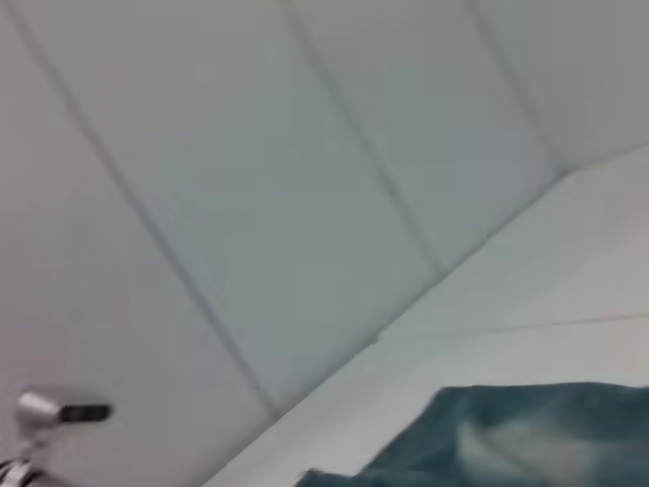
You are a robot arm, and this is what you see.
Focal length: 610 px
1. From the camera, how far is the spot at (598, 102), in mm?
I'd say 1133 millimeters.
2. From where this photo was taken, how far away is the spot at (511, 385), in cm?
I'd say 60.1 centimeters.
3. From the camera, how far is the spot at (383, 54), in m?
About 1.104 meters.
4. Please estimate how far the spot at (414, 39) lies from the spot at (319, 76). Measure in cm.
Straight line: 21.6 centimeters.
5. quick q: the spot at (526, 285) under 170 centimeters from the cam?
yes
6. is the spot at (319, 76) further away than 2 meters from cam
no
